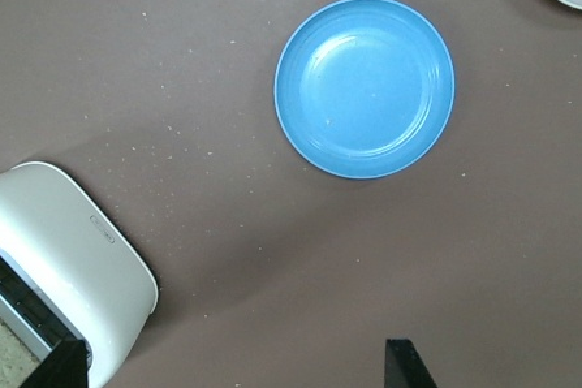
- In the image, is the toaster up or down from the blue plate seen at (x=365, y=69)?
- down
- The camera is staying still. Which way should the toaster move so it's centred from side to side in the photo?
- right
- Where the toaster is the reference, is the blue plate seen at (x=365, y=69) right or left of it in the photo?
- right
